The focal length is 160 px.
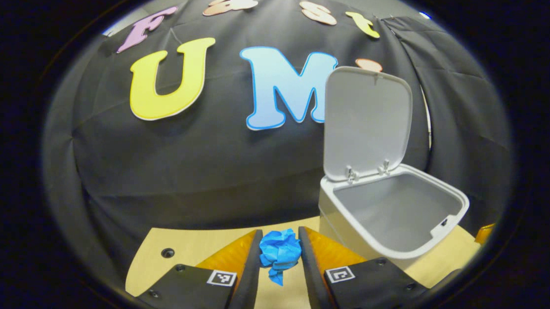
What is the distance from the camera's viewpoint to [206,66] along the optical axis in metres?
0.40

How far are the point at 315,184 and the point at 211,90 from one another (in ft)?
1.64

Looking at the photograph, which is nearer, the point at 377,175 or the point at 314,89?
the point at 377,175

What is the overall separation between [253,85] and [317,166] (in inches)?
14.36

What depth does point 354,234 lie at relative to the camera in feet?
0.55

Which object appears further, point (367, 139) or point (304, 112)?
point (304, 112)

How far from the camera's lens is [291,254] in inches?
3.92

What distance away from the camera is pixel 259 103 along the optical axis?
0.46 meters

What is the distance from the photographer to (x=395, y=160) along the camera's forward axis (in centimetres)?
30.0

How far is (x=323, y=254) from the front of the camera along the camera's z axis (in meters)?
0.09

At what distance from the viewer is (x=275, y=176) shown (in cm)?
51.2

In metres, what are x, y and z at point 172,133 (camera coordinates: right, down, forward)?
(-0.331, -0.083, 0.431)

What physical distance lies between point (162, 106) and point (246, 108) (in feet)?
0.94

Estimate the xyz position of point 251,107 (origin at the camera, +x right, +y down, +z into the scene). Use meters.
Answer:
(-0.070, -0.162, 0.455)

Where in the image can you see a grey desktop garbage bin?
(393, 216)

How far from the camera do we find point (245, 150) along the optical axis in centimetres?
48.0

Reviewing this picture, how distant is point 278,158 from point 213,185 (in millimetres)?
239

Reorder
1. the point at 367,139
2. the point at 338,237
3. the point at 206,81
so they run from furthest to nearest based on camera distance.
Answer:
the point at 206,81 > the point at 367,139 > the point at 338,237
